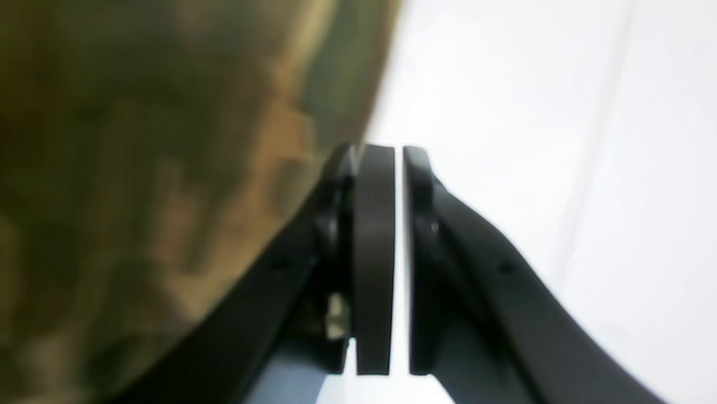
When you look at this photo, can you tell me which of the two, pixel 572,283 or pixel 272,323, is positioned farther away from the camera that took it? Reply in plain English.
Looks like pixel 572,283.

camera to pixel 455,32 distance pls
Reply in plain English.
The camera is 20.4 centimetres from pixel 455,32.

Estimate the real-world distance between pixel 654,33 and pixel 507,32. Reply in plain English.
Estimated: 6.8 centimetres.

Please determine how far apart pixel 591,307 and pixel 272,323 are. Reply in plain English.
They're about 17.4 centimetres apart.

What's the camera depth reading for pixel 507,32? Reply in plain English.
Estimated at 20.8 centimetres.

